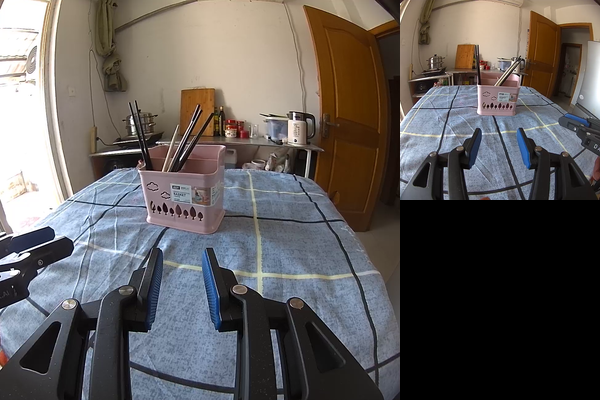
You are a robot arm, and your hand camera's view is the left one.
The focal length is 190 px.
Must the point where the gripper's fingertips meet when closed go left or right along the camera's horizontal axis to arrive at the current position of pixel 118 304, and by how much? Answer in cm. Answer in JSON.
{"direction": "left", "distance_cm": 2.0}

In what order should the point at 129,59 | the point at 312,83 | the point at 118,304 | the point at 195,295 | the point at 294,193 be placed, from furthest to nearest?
1. the point at 129,59
2. the point at 312,83
3. the point at 294,193
4. the point at 195,295
5. the point at 118,304

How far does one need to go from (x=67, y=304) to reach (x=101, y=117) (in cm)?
180.0

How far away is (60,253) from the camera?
125mm

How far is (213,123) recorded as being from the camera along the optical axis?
153.4 centimetres

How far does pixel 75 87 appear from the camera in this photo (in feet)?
3.534

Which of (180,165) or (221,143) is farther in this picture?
(221,143)

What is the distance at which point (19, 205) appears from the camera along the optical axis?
209.8 centimetres

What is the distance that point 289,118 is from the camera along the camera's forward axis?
1.108m

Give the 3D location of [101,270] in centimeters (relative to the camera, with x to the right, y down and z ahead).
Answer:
(-14.5, 10.5, 24.0)

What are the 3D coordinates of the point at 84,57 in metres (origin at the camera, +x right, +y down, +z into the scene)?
(-0.936, -1.246, 1.033)

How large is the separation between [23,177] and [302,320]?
439.4 cm

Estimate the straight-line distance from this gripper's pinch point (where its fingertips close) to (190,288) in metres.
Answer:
0.115

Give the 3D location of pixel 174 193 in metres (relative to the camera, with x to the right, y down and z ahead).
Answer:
(-0.043, -0.012, 0.321)

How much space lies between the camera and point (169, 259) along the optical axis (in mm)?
267

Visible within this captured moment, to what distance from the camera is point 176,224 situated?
0.347 meters

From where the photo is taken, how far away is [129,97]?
1.593m

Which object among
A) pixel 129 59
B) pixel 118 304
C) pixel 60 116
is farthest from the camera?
pixel 129 59

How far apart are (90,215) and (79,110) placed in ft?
4.318

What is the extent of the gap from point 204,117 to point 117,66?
101.9 cm

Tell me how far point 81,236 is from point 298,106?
177.8 centimetres

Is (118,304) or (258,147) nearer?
(118,304)

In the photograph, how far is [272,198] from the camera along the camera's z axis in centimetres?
45.4

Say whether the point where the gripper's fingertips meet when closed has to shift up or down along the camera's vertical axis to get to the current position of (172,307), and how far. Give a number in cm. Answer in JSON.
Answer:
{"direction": "down", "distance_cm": 8.3}

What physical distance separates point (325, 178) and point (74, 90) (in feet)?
6.865

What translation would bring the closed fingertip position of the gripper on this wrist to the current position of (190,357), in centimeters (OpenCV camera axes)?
(0.7, 11.0, 0.8)

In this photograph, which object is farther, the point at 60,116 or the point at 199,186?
the point at 60,116
